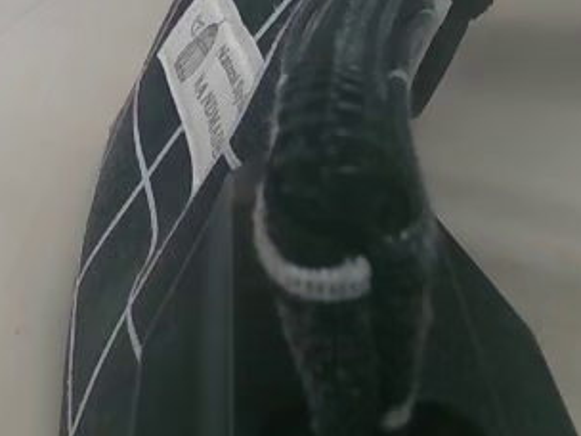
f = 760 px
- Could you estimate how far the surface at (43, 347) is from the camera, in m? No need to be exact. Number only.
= 0.19
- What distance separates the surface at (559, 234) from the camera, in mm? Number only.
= 196
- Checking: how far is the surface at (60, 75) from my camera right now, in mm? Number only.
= 297
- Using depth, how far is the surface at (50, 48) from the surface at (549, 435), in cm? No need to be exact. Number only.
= 30
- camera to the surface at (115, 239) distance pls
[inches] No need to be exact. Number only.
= 7
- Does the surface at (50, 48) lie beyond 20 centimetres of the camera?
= Yes
